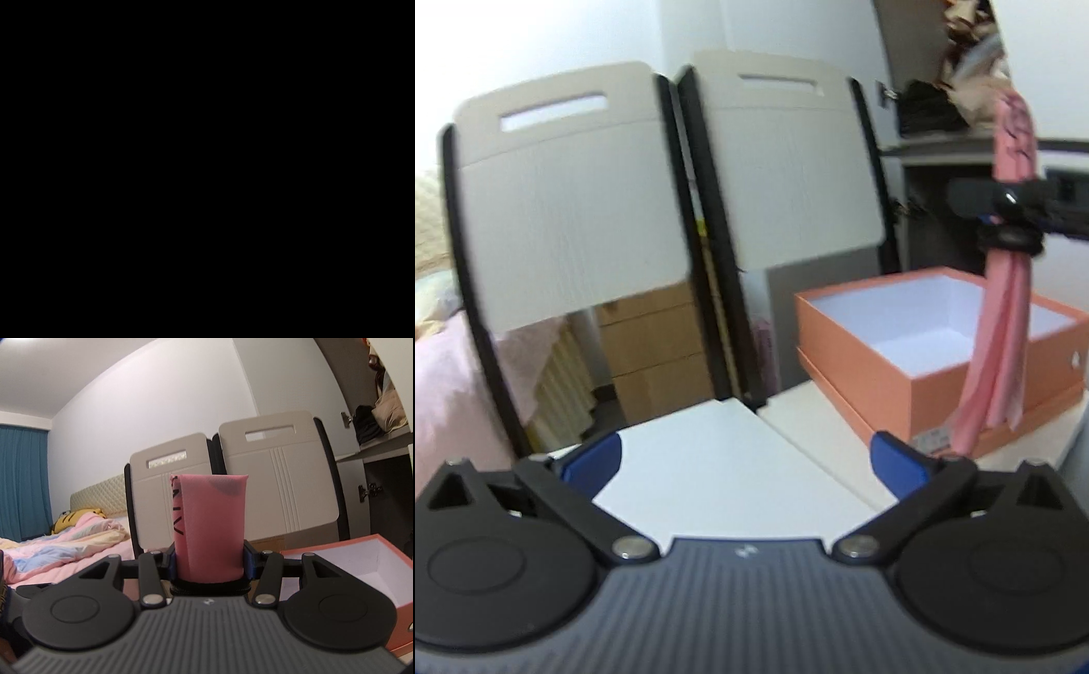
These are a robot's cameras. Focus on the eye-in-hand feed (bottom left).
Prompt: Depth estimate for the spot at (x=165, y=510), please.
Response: I'd say 0.605m.

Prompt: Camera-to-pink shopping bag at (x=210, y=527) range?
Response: Its depth is about 0.105m.

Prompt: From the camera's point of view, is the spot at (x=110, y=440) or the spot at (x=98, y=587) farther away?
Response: The spot at (x=110, y=440) is farther.

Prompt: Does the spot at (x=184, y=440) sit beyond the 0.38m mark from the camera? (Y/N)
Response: Y

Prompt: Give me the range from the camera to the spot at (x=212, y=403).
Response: The depth is 1.466m.

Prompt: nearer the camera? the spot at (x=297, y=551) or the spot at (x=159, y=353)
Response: The spot at (x=297, y=551), by the look of it.

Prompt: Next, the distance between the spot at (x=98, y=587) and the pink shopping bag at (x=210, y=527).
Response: The distance is about 0.066m.

